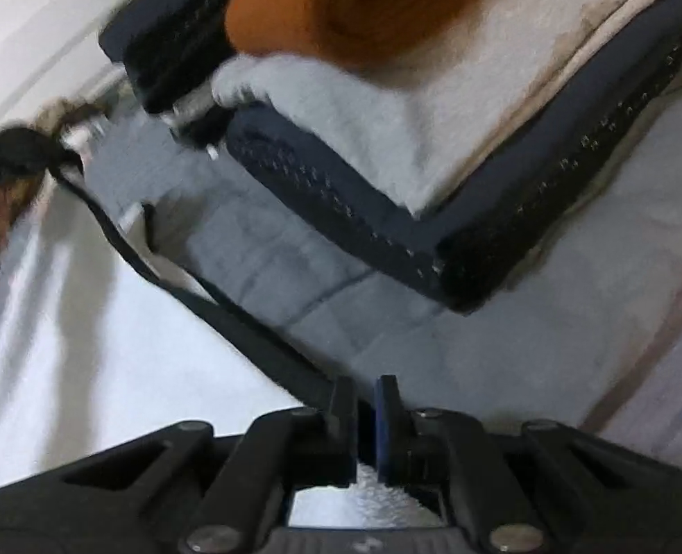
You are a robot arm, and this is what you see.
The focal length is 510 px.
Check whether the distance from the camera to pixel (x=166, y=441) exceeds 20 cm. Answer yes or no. no
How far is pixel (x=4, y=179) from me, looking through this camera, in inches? 15.5 in
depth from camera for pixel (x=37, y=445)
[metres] 0.357 m
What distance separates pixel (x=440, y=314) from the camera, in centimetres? 24.5 cm
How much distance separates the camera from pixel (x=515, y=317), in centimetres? 21.7 cm
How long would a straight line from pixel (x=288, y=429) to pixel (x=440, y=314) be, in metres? 0.163 m
